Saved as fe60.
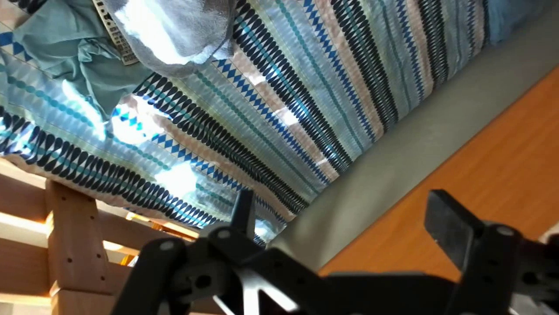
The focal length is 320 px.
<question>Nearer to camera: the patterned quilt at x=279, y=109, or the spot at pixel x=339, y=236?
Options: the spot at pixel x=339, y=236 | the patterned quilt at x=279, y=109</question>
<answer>the patterned quilt at x=279, y=109</answer>
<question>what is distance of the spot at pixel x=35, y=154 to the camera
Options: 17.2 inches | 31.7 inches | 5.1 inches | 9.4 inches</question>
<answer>31.7 inches</answer>
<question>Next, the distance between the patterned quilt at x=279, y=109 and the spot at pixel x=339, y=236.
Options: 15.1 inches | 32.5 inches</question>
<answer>32.5 inches</answer>
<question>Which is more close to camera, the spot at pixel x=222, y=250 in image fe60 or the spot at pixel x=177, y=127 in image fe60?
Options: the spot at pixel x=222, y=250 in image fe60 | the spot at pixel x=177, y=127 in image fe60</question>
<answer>the spot at pixel x=222, y=250 in image fe60</answer>
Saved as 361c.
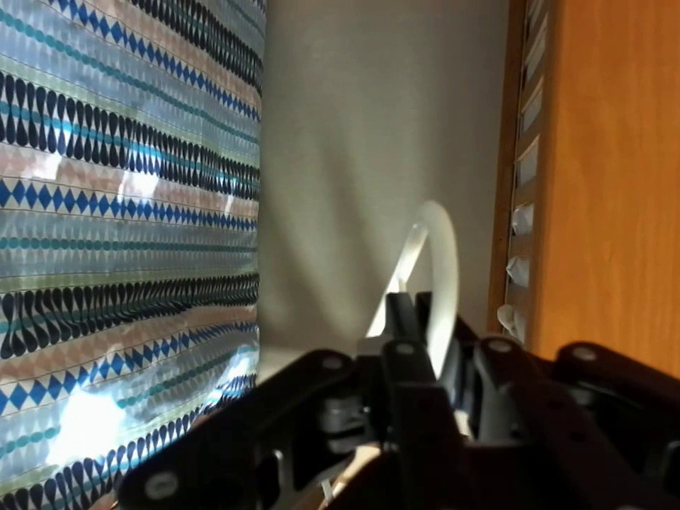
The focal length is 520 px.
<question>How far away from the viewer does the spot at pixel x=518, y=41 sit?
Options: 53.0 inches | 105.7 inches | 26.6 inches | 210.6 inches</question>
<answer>53.0 inches</answer>
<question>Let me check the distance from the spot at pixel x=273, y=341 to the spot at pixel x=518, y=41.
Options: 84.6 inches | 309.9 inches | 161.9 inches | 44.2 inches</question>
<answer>44.2 inches</answer>
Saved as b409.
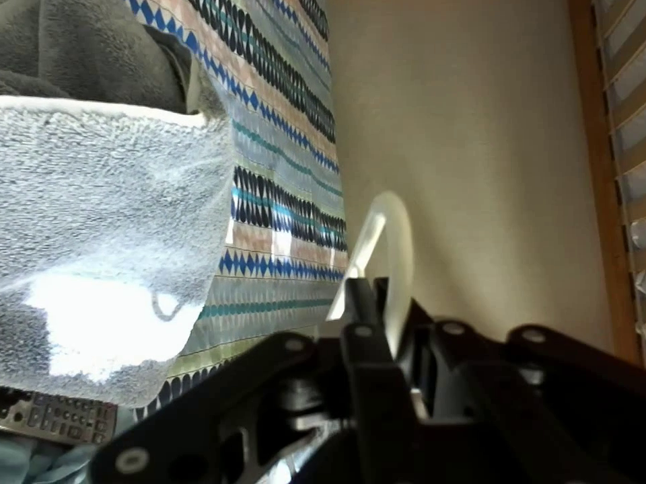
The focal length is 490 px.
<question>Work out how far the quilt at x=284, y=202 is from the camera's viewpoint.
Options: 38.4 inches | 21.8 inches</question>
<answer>38.4 inches</answer>
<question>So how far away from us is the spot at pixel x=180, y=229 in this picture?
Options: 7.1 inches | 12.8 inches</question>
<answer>12.8 inches</answer>
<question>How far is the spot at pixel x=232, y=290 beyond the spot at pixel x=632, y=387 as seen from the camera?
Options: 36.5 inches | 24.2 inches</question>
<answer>24.2 inches</answer>
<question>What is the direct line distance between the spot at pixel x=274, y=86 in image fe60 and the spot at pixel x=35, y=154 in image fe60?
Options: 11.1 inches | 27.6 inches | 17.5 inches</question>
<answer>27.6 inches</answer>
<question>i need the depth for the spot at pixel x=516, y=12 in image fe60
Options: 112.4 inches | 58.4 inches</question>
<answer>58.4 inches</answer>
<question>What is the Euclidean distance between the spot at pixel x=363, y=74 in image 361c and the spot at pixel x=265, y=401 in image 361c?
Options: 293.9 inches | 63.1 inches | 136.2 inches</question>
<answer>63.1 inches</answer>
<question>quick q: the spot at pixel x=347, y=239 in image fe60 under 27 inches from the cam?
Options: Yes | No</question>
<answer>No</answer>
